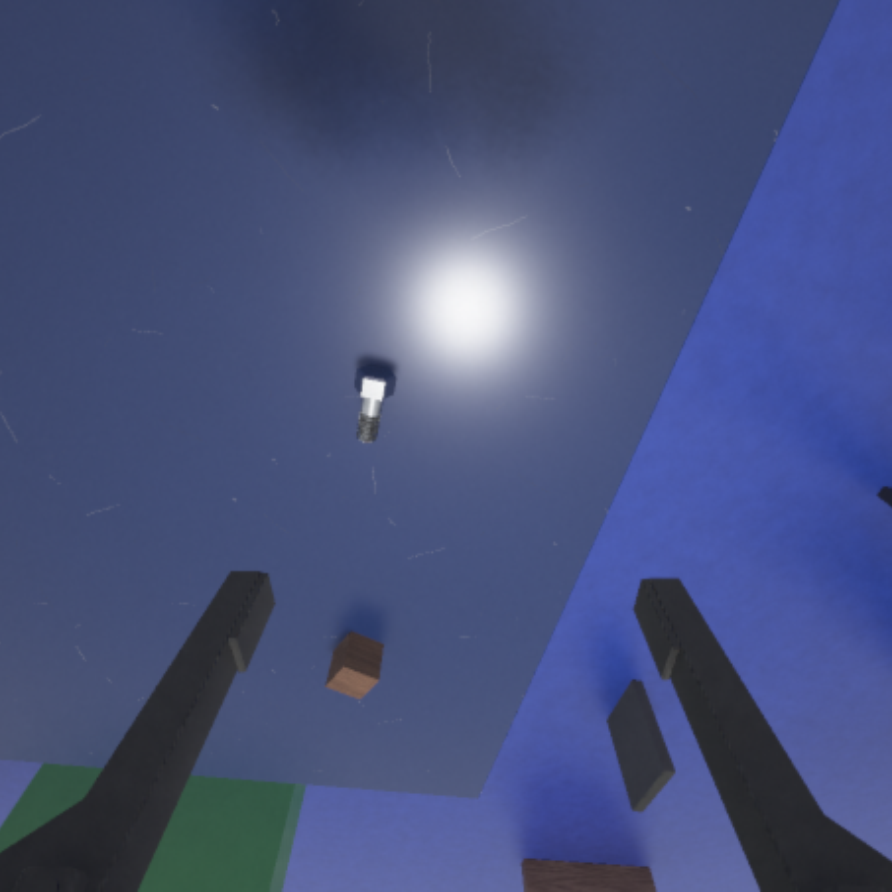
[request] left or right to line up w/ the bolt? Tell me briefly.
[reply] Should be left.
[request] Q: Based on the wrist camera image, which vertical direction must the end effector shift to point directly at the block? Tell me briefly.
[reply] The answer is down.
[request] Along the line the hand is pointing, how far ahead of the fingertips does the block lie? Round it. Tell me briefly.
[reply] I'd say 22 cm.
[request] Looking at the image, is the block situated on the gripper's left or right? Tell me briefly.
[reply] The block? left.
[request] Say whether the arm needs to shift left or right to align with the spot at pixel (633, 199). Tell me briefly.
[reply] The spot at pixel (633, 199)? right.
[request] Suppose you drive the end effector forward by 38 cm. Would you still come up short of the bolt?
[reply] no
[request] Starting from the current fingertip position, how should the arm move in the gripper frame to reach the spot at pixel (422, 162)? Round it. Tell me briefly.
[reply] The fingertips need to go 2 cm left, 9 cm up and 24 cm forward.
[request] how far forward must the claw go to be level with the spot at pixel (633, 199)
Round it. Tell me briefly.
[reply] 25 cm more.
